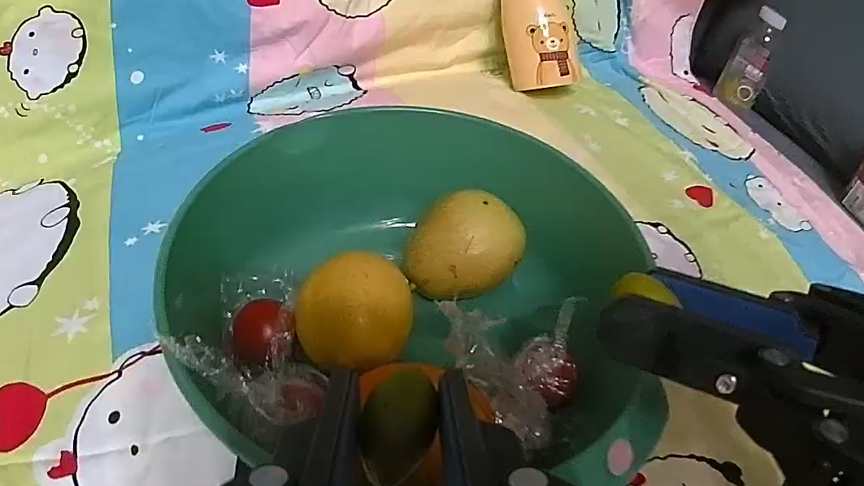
Before the grasp: does the yellow pear-like fruit fit within a 10 centimetres grip aperture? yes
When you look at this picture and think about how far things are from the camera, which would you say is nearer, the small green mango or the green bowl? Answer in a sentence. The small green mango is nearer.
Which is further off, the yellow pear-like fruit or the yellow bear-print bottle? Answer in a sentence. That would be the yellow bear-print bottle.
